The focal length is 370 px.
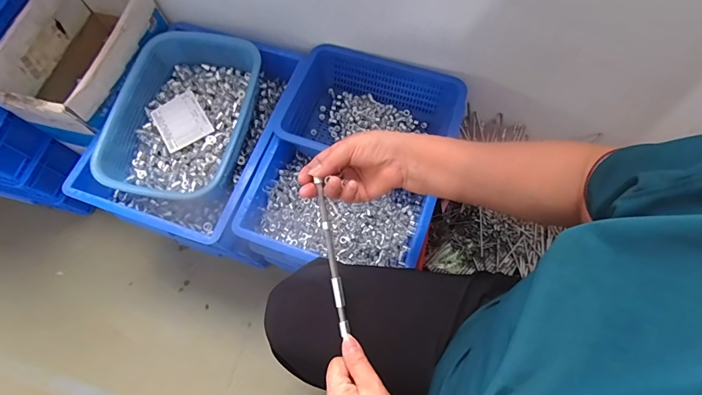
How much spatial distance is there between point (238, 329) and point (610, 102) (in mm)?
893

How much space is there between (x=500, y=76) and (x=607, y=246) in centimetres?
58.1

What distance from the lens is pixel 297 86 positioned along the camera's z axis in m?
0.728

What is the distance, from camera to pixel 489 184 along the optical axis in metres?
0.401

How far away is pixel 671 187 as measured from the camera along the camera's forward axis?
0.210 metres

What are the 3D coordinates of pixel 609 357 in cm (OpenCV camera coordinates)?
(12.9, 8.0, 18.6)

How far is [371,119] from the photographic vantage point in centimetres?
76.0

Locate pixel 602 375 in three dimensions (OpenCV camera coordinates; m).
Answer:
(0.124, 0.087, 0.183)

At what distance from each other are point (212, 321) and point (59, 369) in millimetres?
326

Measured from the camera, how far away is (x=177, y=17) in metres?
0.793

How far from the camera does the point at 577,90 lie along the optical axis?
0.682 m

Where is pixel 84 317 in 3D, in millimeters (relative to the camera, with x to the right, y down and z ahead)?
(-615, 278, 862)

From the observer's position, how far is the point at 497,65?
0.693 meters

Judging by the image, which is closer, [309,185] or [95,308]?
[309,185]

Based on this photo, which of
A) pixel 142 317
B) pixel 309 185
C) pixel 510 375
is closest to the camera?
pixel 510 375

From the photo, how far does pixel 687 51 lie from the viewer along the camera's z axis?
0.547 meters

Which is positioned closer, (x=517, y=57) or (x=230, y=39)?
(x=517, y=57)

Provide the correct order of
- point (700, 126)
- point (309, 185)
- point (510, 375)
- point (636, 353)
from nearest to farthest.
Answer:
1. point (636, 353)
2. point (510, 375)
3. point (309, 185)
4. point (700, 126)

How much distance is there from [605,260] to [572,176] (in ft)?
0.601

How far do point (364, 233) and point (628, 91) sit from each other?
520mm

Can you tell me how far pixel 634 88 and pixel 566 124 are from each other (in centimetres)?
13.3

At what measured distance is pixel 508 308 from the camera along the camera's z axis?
27.6 cm

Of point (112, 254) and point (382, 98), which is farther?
point (112, 254)
